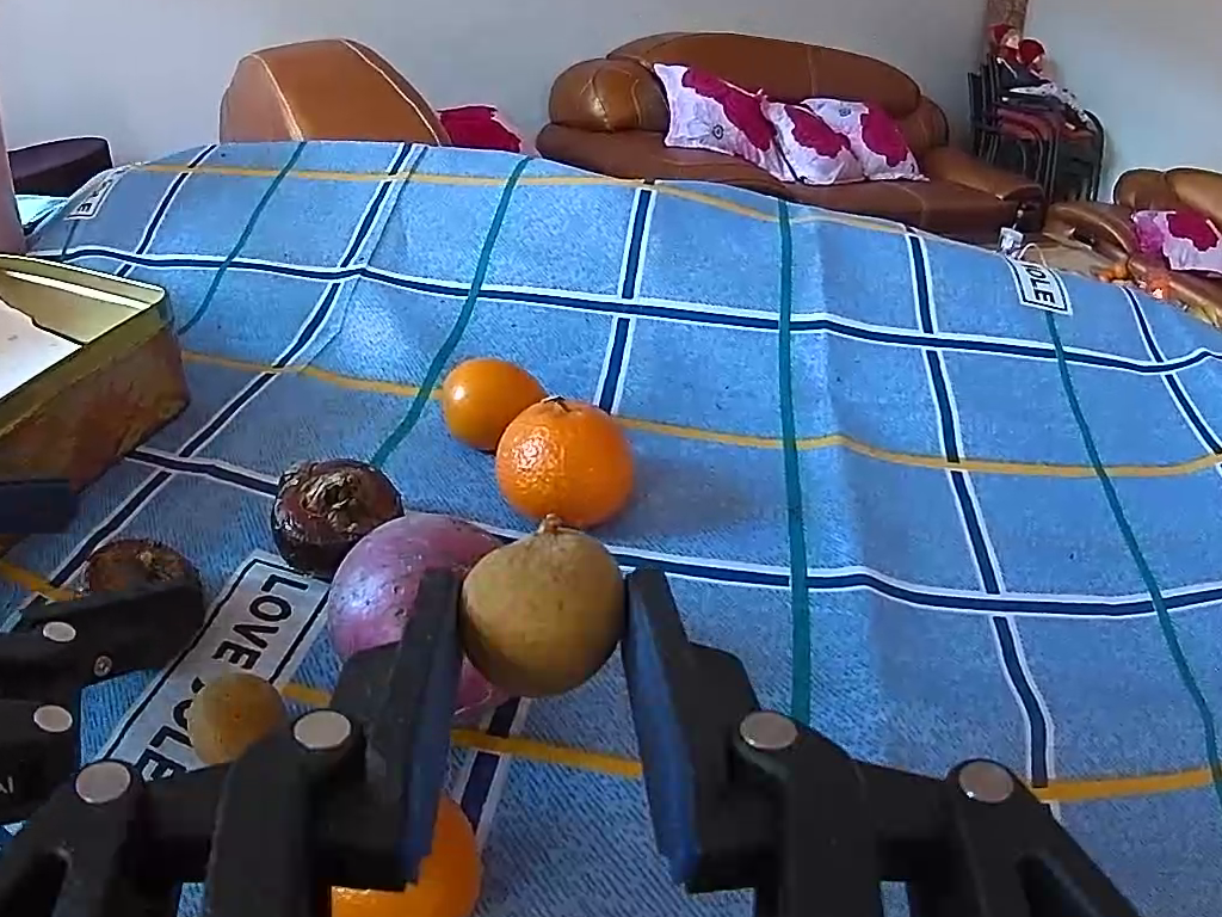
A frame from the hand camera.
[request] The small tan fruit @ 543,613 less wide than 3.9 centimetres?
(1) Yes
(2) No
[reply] (1)
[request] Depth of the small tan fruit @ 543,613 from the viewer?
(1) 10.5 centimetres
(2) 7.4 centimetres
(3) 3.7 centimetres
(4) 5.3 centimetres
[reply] (1)
